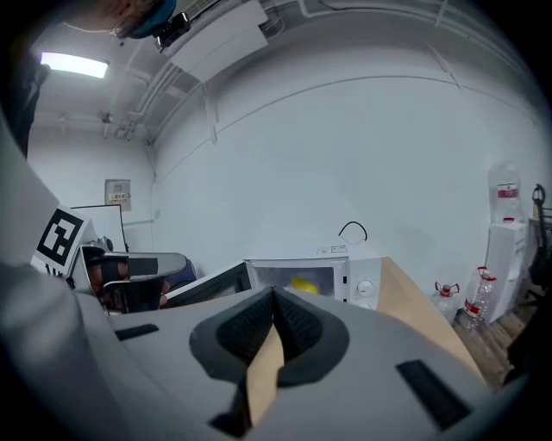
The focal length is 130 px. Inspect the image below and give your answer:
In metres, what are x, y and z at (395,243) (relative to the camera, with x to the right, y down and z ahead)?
(0.758, 0.144, 0.647)

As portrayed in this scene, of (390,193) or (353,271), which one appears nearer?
(353,271)

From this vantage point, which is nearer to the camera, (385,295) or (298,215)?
(385,295)

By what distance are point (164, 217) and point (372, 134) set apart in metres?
2.595

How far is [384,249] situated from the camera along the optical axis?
0.681 m

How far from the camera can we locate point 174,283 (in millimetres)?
1055

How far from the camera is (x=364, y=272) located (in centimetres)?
26.1

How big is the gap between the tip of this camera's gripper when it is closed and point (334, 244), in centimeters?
36.9

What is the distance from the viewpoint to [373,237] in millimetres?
705

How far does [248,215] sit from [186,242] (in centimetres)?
102.3

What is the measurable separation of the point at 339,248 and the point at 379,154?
73.5 centimetres

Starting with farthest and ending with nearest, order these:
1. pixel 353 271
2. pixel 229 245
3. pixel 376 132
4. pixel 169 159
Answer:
pixel 169 159 → pixel 229 245 → pixel 376 132 → pixel 353 271

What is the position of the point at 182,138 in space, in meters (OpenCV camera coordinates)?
(-1.249, -1.106, 1.344)

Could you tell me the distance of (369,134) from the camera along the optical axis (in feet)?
2.102

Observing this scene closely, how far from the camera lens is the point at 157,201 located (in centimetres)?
172.5

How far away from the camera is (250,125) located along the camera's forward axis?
0.953 m

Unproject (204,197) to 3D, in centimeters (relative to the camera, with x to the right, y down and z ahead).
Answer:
(-72.2, -23.5, 121.7)

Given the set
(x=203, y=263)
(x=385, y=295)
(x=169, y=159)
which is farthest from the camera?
(x=169, y=159)

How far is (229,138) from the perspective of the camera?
3.423 feet

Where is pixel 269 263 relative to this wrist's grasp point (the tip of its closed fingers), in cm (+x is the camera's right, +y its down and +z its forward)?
(-1.3, 8.4, 29.1)

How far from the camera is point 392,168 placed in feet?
2.023

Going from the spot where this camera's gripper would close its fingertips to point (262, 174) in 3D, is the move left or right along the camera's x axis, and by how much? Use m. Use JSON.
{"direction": "left", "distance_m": 0.093}

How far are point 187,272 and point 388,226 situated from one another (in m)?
1.779

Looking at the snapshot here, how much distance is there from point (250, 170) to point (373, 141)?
0.904m

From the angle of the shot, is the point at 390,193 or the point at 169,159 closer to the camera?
the point at 390,193

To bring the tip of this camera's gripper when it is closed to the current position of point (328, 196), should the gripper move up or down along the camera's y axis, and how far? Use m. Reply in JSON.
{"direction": "up", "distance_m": 0.206}

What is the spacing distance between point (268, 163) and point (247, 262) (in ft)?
2.502
